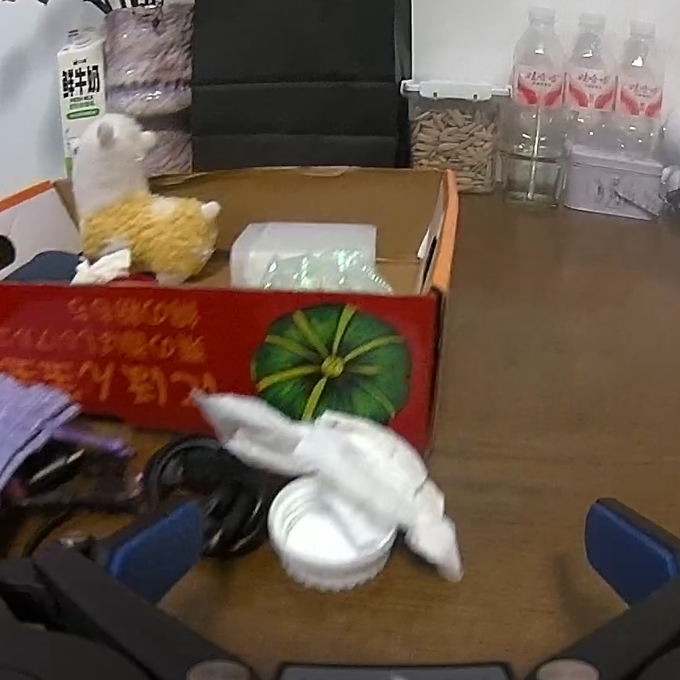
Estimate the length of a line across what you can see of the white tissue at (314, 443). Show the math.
Real size ≈ 8.3 cm
Edge pixels: (228, 394), (452, 523)
Apparent size = √((452 − 228)² + (523 − 394)²) = 258 px
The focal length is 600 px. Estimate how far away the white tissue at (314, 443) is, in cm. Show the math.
Distance = focal length × real size ÷ apparent size = 600 × 8.3 ÷ 258 = 19.3 cm
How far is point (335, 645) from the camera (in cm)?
15.9
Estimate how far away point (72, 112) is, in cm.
68.2
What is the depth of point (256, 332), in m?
0.212
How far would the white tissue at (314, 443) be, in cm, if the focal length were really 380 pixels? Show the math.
Distance = focal length × real size ÷ apparent size = 380 × 8.3 ÷ 258 = 12.2 cm
